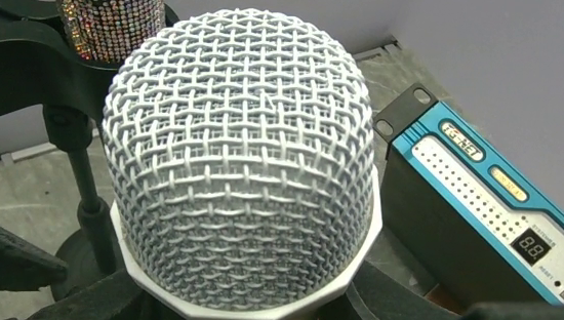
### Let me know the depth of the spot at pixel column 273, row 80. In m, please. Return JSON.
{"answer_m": 0.077}

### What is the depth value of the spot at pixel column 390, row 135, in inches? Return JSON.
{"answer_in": 11.3}

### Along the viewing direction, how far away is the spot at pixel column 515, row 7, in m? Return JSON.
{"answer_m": 0.610}

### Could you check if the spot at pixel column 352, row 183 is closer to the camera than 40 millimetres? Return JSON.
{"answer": false}

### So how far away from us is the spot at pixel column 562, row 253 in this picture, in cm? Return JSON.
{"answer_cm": 25.0}

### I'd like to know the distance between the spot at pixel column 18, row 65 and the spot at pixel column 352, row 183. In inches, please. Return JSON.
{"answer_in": 6.7}

